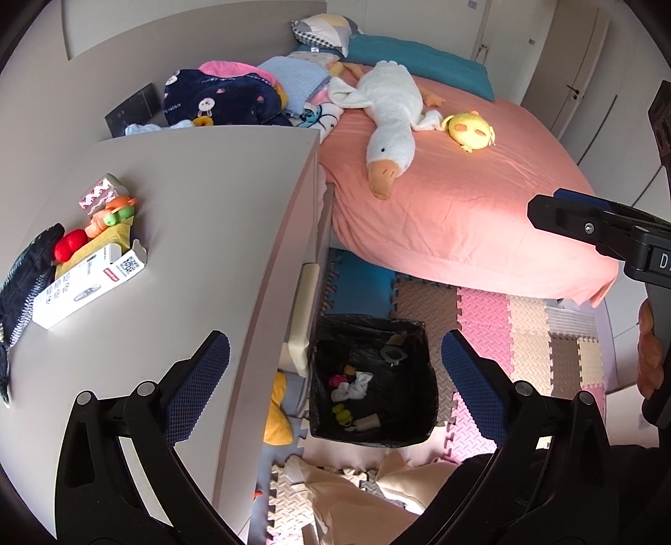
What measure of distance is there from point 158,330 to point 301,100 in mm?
765

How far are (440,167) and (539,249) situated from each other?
497mm

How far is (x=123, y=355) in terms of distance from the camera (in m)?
0.145

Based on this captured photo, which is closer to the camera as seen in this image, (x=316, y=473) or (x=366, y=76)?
(x=316, y=473)

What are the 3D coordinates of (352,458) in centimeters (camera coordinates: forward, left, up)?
(70.0, -5.3, -65.1)

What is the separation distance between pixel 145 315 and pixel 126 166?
0.857 ft

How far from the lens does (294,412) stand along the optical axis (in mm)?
778

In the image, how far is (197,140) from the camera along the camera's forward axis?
0.291 metres

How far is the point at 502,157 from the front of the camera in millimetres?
868

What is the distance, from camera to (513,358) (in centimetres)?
89.0

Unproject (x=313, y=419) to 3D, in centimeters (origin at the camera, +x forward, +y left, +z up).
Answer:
(57.7, 5.7, -38.8)

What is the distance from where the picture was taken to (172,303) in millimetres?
174

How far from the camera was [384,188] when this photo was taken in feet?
2.137

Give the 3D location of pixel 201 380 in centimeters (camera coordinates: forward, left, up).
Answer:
(8.1, 5.0, -4.2)

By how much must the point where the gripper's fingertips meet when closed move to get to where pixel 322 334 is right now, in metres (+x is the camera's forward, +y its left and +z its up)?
(0.593, 0.039, -0.158)

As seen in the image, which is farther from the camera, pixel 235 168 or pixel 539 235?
pixel 539 235

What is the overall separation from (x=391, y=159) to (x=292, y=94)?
376 mm

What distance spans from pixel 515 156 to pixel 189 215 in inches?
49.50

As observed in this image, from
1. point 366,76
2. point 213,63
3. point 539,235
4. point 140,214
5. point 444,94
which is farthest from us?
point 444,94

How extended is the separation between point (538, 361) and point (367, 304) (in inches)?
35.05

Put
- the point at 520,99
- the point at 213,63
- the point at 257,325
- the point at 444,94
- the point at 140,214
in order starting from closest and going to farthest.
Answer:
1. the point at 257,325
2. the point at 140,214
3. the point at 213,63
4. the point at 444,94
5. the point at 520,99

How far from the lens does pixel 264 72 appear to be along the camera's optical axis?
491 millimetres

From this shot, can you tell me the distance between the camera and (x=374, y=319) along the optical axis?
0.741m

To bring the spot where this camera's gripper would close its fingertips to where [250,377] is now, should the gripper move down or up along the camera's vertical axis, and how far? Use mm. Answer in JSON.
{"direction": "down", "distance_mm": 53}

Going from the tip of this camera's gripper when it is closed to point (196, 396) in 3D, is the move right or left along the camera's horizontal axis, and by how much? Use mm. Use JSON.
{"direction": "left", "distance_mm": 50}

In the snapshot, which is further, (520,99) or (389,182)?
(520,99)

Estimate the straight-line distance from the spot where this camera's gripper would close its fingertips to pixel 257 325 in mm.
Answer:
80
